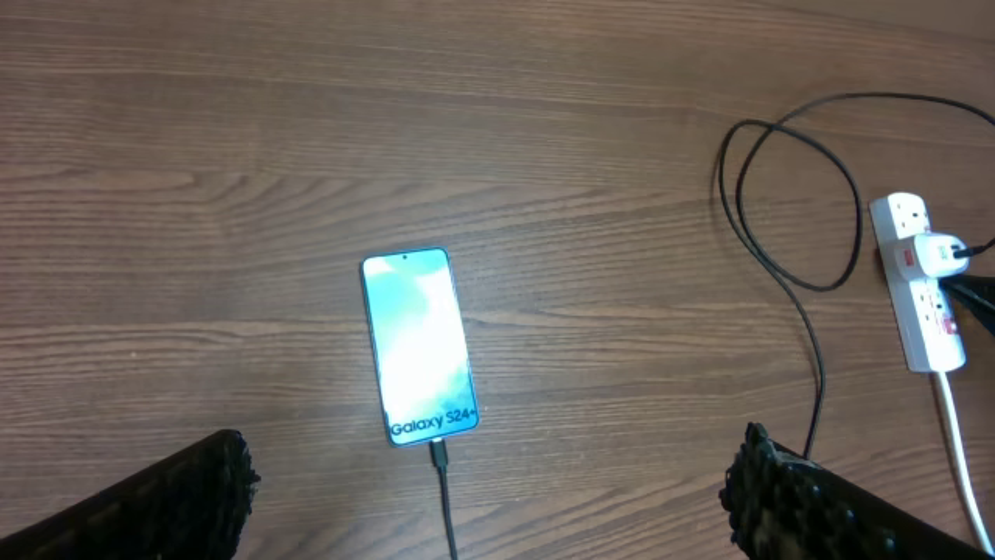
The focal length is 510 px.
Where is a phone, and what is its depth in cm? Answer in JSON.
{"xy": [409, 287], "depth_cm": 42.9}
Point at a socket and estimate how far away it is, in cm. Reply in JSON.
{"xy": [924, 313], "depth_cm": 55.9}
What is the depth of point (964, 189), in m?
0.660
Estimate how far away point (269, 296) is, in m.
0.406
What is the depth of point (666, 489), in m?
0.464
